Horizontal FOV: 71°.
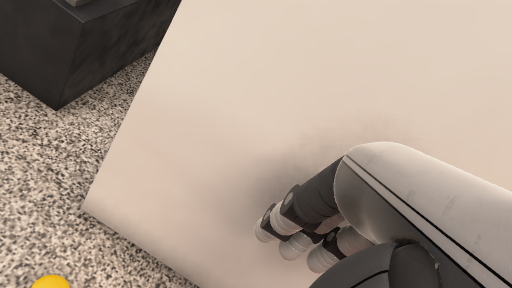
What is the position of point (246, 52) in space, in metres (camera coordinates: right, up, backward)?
(-0.006, 0.061, -0.241)

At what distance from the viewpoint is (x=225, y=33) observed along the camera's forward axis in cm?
23.8

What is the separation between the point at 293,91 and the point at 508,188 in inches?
6.21

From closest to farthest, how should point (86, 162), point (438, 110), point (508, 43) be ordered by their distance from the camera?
point (508, 43) → point (438, 110) → point (86, 162)

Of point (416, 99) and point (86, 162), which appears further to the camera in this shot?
point (86, 162)

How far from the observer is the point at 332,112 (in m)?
0.25

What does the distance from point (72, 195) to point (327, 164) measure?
28.9 cm

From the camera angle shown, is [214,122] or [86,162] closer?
[214,122]

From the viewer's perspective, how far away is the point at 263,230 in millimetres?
261

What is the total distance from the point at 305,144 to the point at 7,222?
296 mm

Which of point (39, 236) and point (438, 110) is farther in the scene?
point (39, 236)

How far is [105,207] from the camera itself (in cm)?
37.9

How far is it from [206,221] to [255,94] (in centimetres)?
14.9

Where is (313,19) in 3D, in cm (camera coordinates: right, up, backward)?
(3.5, 7.5, -21.8)

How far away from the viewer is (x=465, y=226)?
8.8 cm

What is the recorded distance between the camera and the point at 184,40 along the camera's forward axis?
0.819 feet

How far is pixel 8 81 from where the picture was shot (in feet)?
1.46

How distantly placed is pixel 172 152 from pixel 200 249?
0.394 ft

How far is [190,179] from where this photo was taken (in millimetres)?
321

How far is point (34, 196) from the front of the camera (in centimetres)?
37.5

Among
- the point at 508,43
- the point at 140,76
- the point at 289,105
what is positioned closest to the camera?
the point at 508,43

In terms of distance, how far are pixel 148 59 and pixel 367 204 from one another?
568 mm

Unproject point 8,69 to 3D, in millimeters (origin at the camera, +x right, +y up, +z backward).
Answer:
(-299, 90, -436)
